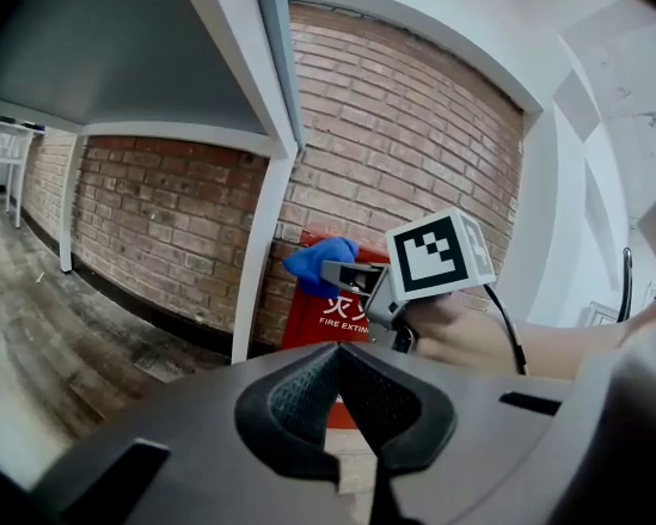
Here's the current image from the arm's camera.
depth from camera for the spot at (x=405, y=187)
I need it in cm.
51.9 centimeters
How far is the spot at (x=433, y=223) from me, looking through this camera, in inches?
5.2 inches
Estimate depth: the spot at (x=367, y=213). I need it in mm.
528 millimeters
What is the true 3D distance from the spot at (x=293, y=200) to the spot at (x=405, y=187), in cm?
35.4 centimeters
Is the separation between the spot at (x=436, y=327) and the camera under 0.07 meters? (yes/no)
no
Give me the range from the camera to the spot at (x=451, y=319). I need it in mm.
141 millimeters
